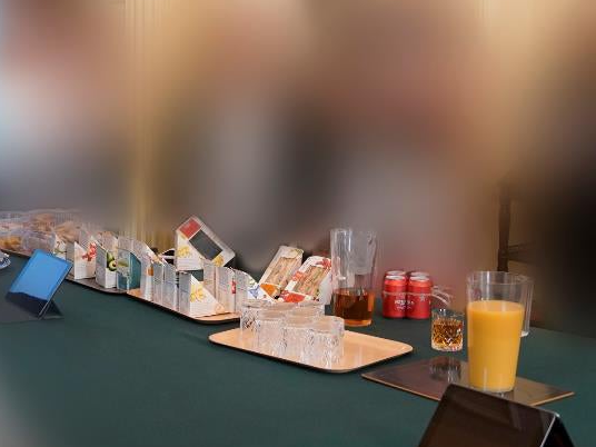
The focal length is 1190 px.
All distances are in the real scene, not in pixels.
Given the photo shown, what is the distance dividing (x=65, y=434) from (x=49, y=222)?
1243mm

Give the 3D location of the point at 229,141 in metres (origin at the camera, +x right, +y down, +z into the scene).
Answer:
(-0.20, -0.24, 3.51)

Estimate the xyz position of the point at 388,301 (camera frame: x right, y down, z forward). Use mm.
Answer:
(172, 149, 2290)

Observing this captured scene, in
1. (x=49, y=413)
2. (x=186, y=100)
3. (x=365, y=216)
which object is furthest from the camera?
(x=186, y=100)

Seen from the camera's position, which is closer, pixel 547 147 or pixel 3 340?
pixel 3 340

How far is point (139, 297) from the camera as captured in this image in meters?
2.39

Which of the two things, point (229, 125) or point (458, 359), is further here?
point (229, 125)

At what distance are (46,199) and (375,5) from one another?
1.06m

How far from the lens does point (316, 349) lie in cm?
199

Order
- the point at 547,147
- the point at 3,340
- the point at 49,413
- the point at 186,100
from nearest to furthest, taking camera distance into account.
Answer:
the point at 49,413
the point at 3,340
the point at 547,147
the point at 186,100

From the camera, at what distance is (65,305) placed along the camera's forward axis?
234 cm

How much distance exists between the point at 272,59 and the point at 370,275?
1474 mm

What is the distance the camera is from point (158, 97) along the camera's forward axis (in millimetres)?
4280

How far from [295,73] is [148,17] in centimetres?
117

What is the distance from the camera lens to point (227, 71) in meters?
3.64

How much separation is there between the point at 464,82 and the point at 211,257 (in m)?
1.06

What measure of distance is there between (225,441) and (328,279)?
641mm

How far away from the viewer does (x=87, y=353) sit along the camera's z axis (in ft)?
6.60

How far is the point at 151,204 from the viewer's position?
14.1ft

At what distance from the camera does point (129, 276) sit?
243cm

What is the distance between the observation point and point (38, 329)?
7.09 feet

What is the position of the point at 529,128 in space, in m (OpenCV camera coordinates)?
(0.67, -0.28, 3.48)
